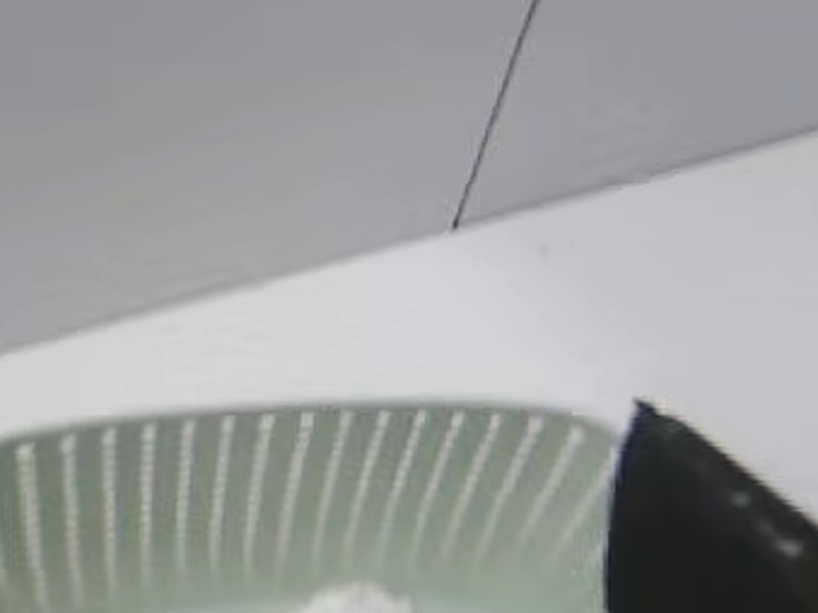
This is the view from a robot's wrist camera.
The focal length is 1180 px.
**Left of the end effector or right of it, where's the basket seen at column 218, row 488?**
left

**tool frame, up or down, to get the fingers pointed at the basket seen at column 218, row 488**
down

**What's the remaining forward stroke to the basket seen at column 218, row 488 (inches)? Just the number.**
8.6

